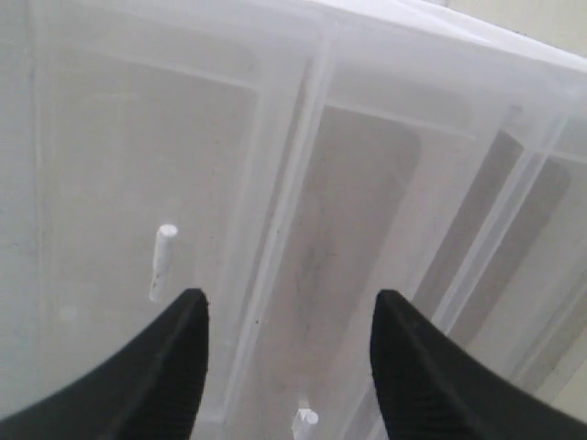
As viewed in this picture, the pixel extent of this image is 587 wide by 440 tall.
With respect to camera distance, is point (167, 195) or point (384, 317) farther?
point (167, 195)

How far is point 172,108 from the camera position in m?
0.124

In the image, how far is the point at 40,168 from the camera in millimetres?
123

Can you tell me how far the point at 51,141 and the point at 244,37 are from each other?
0.058 meters

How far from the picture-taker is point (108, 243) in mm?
143

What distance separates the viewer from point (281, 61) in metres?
0.121

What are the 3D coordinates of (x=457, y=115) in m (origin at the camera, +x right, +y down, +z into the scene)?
(0.049, -0.026, 0.136)

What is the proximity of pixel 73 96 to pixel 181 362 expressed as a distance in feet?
0.237

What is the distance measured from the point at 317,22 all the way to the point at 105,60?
0.177 ft

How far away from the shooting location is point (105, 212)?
13.7 centimetres

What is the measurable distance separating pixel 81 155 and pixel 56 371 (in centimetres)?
9.2

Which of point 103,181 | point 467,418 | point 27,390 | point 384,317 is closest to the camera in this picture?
point 467,418

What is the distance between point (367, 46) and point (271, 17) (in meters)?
0.026

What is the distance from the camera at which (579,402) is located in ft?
0.629

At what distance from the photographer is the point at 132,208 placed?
0.455 ft

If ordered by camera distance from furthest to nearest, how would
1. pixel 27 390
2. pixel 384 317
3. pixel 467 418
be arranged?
pixel 27 390 → pixel 384 317 → pixel 467 418

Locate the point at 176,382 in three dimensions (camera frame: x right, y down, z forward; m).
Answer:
(-0.023, 0.035, 0.089)

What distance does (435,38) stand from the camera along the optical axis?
12.2cm

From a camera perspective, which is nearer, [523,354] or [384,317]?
[384,317]

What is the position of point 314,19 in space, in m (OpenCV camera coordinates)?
(0.006, -0.047, 0.116)

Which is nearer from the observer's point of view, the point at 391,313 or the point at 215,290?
the point at 391,313

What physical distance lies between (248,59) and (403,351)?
0.081 metres

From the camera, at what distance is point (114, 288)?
15.3 cm
